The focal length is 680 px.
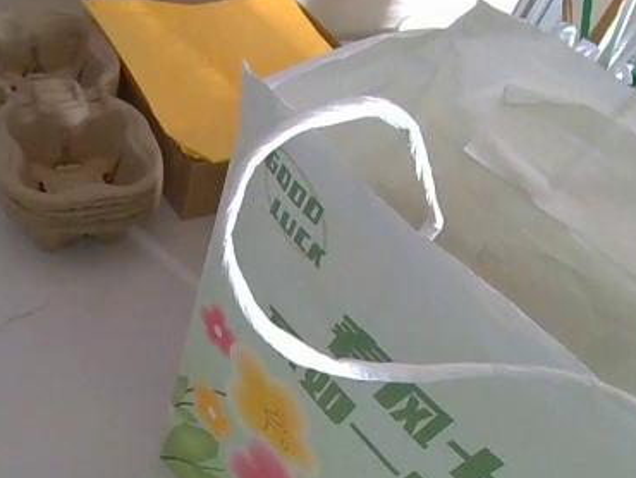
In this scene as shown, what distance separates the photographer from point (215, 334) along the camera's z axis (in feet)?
0.87

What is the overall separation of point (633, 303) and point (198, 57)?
40.4cm

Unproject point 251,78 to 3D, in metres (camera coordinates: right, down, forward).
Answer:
(-0.019, -0.044, 0.191)

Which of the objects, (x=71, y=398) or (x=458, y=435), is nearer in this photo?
(x=458, y=435)

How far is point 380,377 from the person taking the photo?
5.78 inches

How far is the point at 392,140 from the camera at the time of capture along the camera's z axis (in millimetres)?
276

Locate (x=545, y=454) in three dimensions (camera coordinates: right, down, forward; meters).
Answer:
(0.054, 0.051, 0.164)

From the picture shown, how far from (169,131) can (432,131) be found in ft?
0.81

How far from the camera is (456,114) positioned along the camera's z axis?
281 millimetres

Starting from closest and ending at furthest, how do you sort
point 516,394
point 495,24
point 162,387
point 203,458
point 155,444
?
point 516,394 < point 495,24 < point 203,458 < point 155,444 < point 162,387

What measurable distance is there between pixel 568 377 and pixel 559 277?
0.14m

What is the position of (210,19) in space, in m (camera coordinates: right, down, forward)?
(-0.096, -0.193, 0.605)

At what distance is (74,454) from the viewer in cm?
35.7

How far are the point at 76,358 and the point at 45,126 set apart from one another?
162 mm

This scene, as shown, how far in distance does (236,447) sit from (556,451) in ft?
0.54

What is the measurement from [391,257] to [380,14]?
688mm

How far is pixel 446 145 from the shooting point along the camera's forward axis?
28.7cm

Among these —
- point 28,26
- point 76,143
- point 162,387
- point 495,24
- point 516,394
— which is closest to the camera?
point 516,394

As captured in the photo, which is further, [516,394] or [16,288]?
[16,288]

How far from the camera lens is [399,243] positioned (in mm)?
169

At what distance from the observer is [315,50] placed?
2.042 feet

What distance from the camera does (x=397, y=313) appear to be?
0.18 meters

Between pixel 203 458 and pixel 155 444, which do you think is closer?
pixel 203 458
